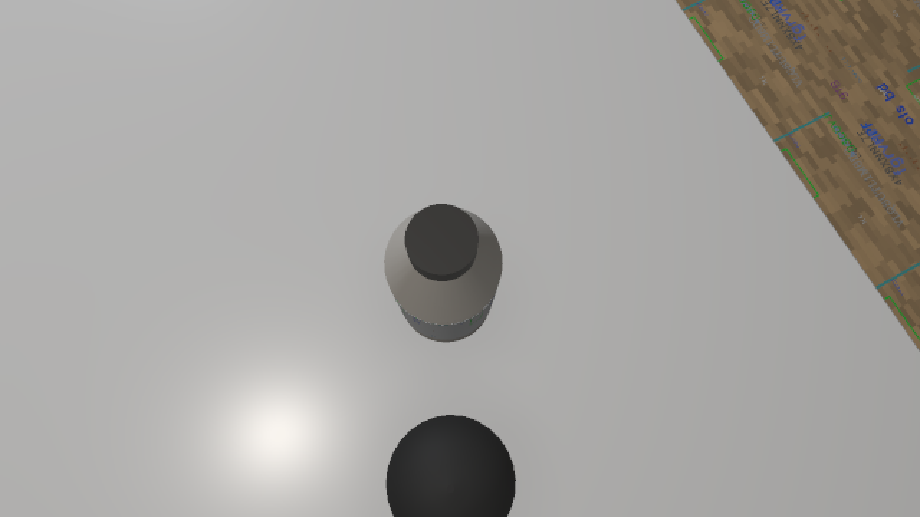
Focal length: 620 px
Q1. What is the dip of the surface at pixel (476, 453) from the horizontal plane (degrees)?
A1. About 38 deg.

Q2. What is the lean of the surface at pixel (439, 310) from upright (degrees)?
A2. About 30 deg.

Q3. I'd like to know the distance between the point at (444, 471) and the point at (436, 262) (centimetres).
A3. About 10.8 centimetres.

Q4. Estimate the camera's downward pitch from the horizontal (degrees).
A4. About 76 deg.

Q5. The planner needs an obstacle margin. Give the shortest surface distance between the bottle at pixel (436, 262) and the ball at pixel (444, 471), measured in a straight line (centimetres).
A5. About 4.2 centimetres.

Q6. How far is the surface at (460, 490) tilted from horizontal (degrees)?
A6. About 8 deg.

